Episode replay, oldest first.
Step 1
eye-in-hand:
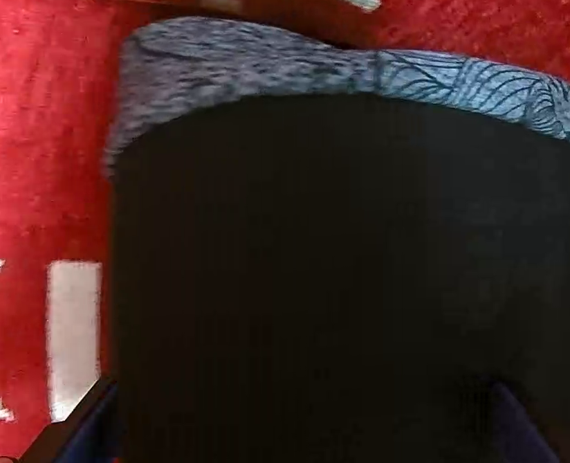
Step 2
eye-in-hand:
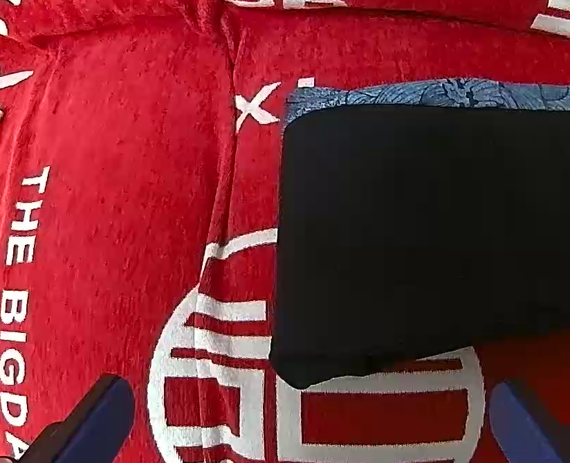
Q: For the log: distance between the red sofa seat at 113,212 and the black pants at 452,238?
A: Approx. 0.285 m.
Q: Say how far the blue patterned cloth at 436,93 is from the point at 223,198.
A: Approx. 0.206 m.
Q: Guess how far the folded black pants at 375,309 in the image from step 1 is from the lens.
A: Approx. 0.093 m.
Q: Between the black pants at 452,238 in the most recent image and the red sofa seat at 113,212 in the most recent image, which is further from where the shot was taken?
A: The red sofa seat.
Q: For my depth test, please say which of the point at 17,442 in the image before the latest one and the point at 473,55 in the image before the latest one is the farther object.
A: The point at 473,55 in the image before the latest one.
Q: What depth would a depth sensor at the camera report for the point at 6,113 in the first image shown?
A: Approx. 0.122 m.
